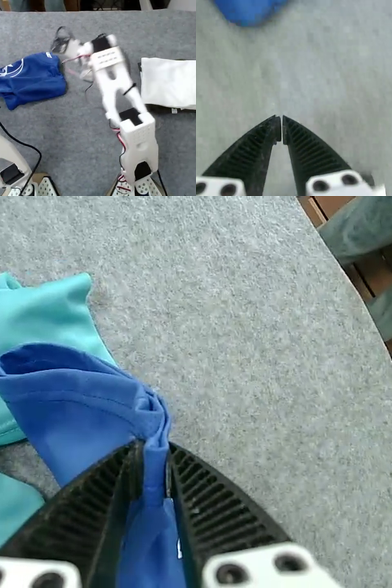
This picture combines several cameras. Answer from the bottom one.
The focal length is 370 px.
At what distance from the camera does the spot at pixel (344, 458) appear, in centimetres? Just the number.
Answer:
32
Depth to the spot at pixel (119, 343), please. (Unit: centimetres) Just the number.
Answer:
26
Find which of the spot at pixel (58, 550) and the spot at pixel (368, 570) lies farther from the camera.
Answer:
spot at pixel (368, 570)
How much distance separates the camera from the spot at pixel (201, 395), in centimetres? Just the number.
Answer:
28
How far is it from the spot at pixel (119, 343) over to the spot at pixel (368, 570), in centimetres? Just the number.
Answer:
27
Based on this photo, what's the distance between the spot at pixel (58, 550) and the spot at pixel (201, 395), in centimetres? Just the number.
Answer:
21
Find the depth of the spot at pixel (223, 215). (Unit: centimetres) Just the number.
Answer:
31
